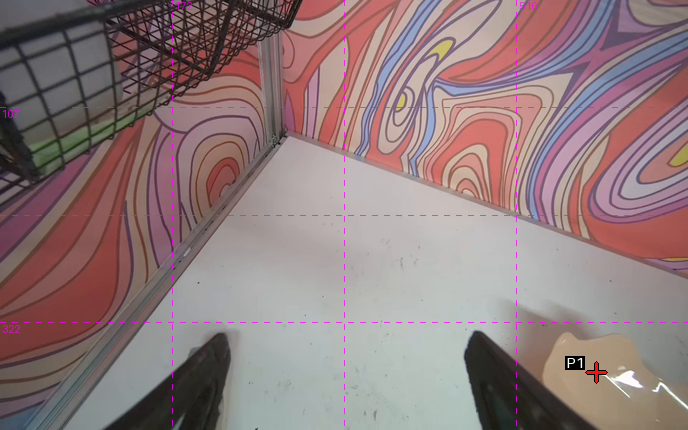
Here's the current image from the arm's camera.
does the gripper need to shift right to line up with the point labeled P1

Yes

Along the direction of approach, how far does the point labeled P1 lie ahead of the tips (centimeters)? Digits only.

13.8

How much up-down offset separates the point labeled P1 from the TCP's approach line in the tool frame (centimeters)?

24.7 down

